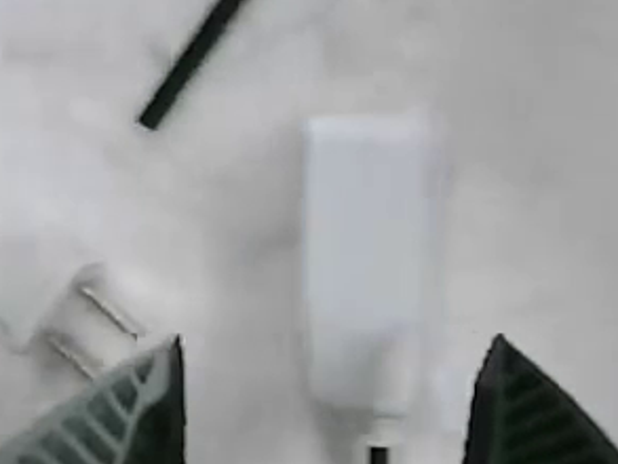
Find the distance between the white outlet socket block at pixel [365, 245] and the camera. 17.5 cm
what depth is the loose white two-prong plug at pixel [53, 317] at 18.7 cm
Pixel [462, 36] — depth? 16.6 cm
Tell me the distance from the camera to pixel [203, 351]. 18.3 cm
At what distance from the camera does pixel [41, 370] appear? 19.0 cm
Range to pixel [422, 216]? 17.2 cm
